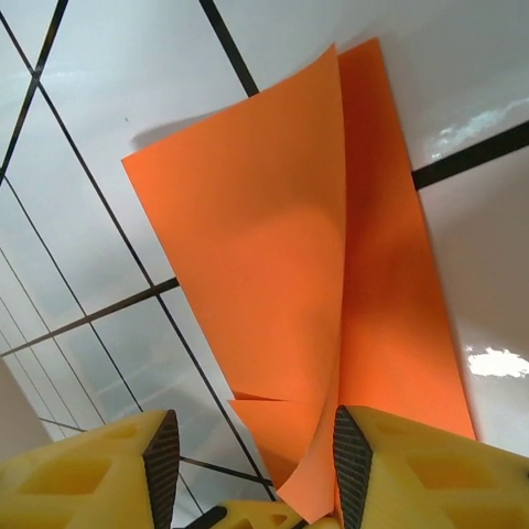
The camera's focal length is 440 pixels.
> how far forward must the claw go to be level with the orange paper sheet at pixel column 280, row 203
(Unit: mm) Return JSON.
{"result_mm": 42}
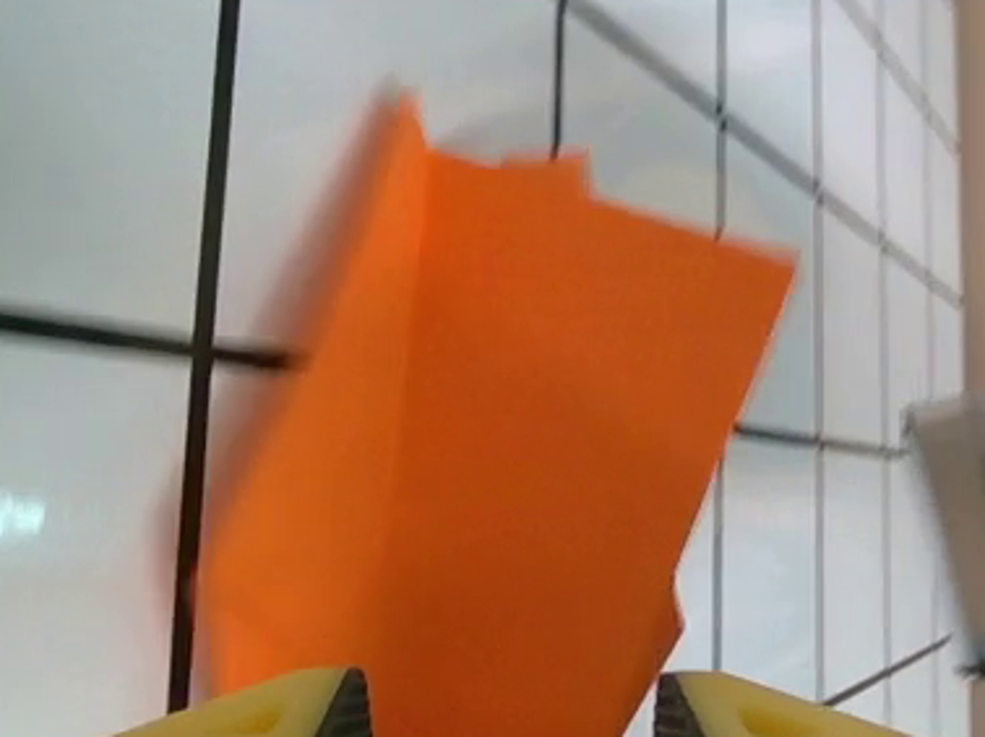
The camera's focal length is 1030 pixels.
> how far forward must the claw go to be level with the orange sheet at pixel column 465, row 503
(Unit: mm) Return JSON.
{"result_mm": 86}
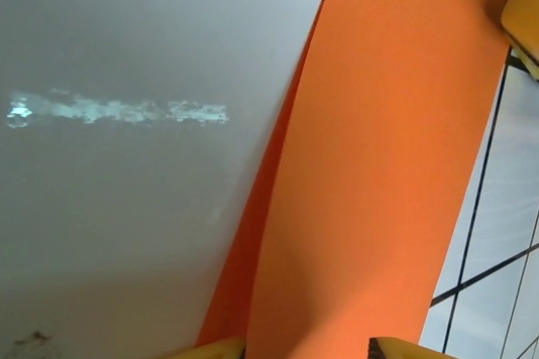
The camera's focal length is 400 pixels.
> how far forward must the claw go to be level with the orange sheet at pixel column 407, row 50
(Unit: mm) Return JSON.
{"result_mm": 48}
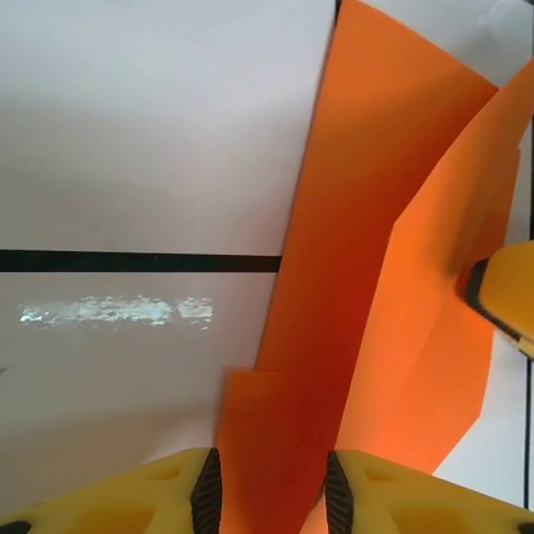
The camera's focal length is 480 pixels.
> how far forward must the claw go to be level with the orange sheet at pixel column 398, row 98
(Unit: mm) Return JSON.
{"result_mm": 79}
